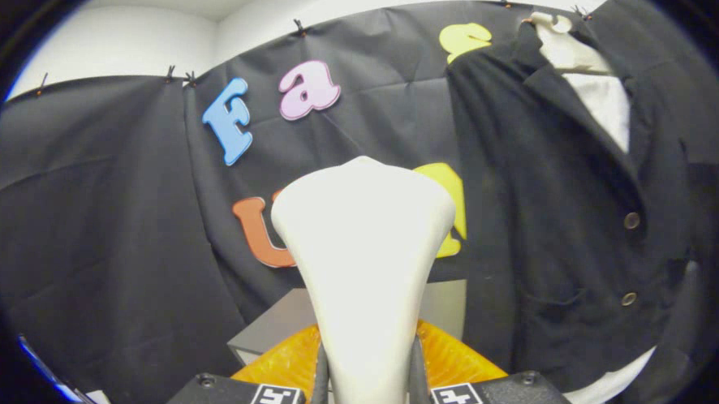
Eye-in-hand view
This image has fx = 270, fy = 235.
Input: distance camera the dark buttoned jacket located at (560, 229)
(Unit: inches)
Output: ~8.9 in
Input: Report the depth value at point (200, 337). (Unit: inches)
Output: ~29.1 in
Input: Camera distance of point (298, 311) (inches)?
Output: ~22.4 in
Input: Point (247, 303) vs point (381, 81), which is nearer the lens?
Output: point (381, 81)
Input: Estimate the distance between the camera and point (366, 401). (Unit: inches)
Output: ~3.2 in
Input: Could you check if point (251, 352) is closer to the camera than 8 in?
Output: no
